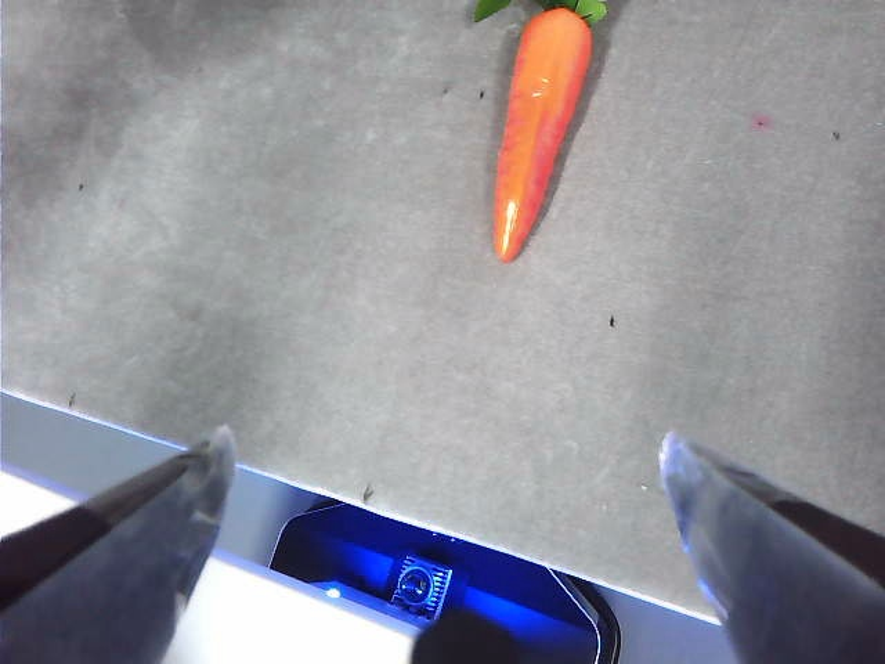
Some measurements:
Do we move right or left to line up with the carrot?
Right

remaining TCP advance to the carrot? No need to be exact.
9 inches

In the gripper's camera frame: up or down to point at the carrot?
Up

